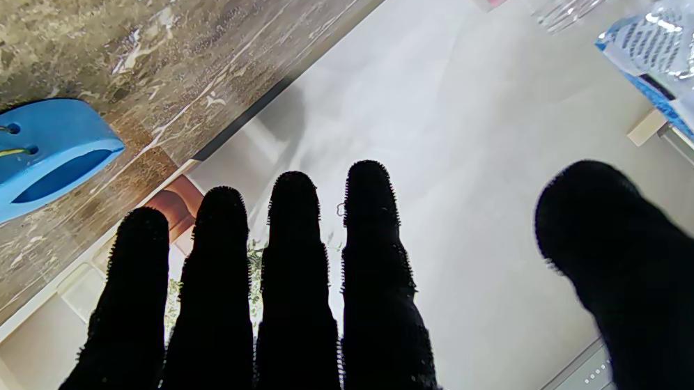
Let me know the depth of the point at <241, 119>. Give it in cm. 52.2 centimetres
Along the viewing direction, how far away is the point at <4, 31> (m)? 0.116 metres
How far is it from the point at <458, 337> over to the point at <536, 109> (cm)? 38.5 centimetres
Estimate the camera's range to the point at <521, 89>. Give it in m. 0.644 metres
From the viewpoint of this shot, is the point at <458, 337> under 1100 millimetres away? yes
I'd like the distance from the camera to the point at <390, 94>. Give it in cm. 62.5 centimetres
